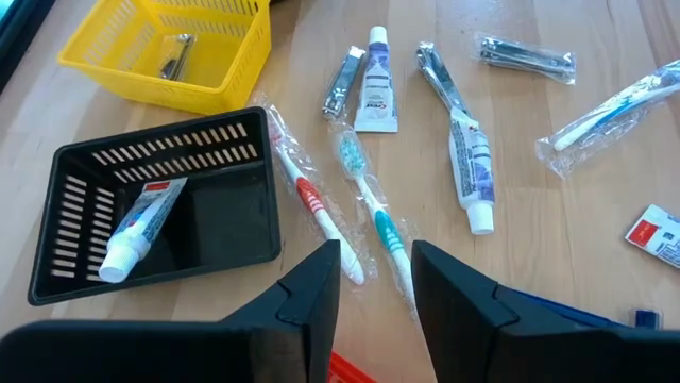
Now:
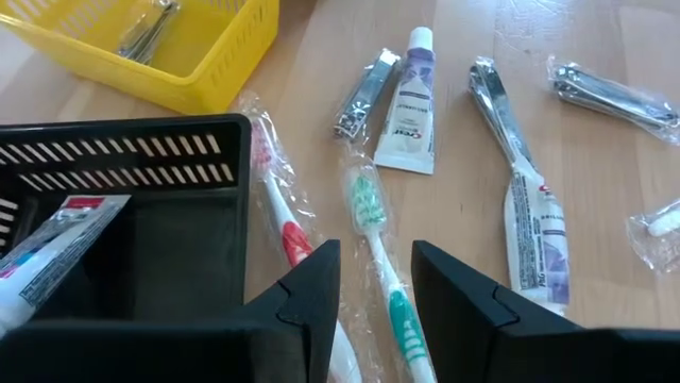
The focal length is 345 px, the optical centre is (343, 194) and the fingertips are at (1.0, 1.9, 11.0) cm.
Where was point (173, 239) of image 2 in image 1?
[222, 202]
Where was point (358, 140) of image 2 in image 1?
[341, 115]
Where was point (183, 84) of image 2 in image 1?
[216, 92]
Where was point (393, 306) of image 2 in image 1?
[377, 220]
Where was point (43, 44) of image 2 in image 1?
[105, 79]
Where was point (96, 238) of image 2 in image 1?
[170, 209]
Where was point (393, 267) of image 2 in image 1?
[374, 195]
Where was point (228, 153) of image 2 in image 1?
[253, 135]
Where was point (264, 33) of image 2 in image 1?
[262, 48]
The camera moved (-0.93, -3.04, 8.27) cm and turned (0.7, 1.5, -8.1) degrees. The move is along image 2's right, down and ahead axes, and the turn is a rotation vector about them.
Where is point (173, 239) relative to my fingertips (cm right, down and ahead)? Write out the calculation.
Same point in image 1: (222, 202)
Lens distortion: small
Corrected for the turn = (222, 202) rotated by (-0.7, -1.5, 8.1) degrees = (212, 188)
Parallax in y = 188 − 239 = -51 px
Pixels from centre = 188 − 194 = -6 px
Depth = (focal length × move down − pixels from centre × move ahead) ÷ parallax = (345 × (-3.04) − (-6) × 8.27) ÷ (-51) = (-1048.8 − (-49.62)) ÷ (-51) = -999.18 ÷ (-51) = 19.6 cm
Right of the camera = (x − centre x) × depth ÷ focal length = (173 − 343) × 19.6 ÷ 345 = -9.7 cm
Down from the camera = (y − centre y) × depth ÷ focal length = (239 − 194) × 19.6 ÷ 345 = 2.6 cm
From the fingertips = (right, down, depth) − fingertips = (-9.7, 2.6, 19.6) − (1.0, 1.9, 11.0) = (-10.7, 0.7, 8.6) cm
Is that point where the fingertips would close? no
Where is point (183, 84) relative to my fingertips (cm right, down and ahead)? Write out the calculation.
Same point in image 1: (216, 92)
Lens distortion: small
Corrected for the turn = (216, 92) rotated by (-0.7, -1.5, 8.1) degrees = (222, 78)
Parallax in x = 222 − 183 = 39 px
Pixels from centre = 222 − 343 = -121 px
Depth = (focal length × move right − pixels from centre × move ahead) ÷ parallax = (345 × (-0.93) − (-121) × 8.27) ÷ 39 = (-320.85 − (-1000.67)) ÷ 39 = 679.82 ÷ 39 = 17.4 cm
Right of the camera = (x − centre x) × depth ÷ focal length = (183 − 343) × 17.4 ÷ 345 = -8.1 cm
Down from the camera = (y − centre y) × depth ÷ focal length = (84 − 194) × 17.4 ÷ 345 = -5.5 cm
From the fingertips = (right, down, depth) − fingertips = (-8.1, -5.5, 17.4) − (1.0, 1.9, 11.0) = (-9.1, -7.4, 6.4) cm
Is that point where the fingertips would close? no
